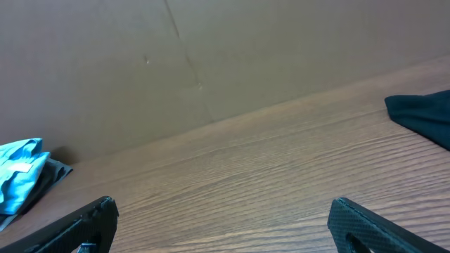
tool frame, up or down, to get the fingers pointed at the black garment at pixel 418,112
Down.
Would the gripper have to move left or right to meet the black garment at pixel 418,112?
Right.
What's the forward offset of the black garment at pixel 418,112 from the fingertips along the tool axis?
27.2 cm.
